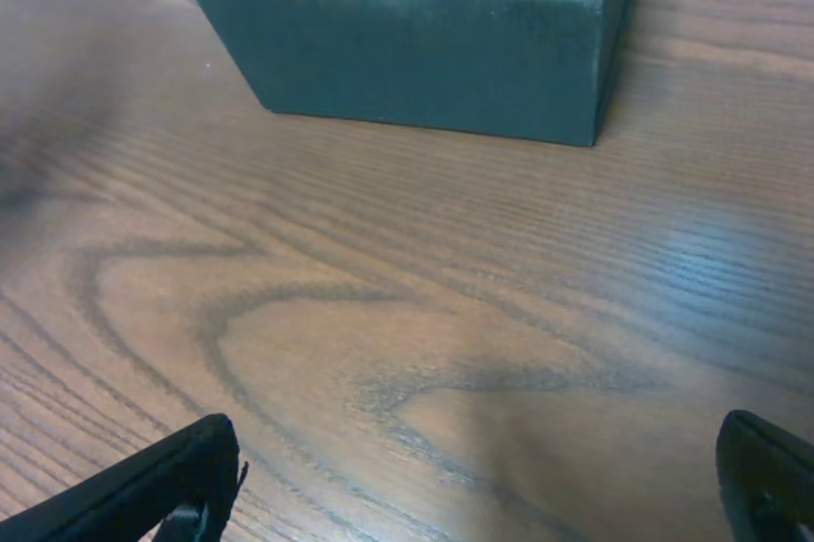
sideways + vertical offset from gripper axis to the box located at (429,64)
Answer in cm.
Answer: 2.1 centimeters to the left; 6.3 centimeters up.
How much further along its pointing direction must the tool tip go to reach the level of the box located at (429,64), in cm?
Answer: 18.6 centimeters.
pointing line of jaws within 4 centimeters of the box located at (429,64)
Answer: No.
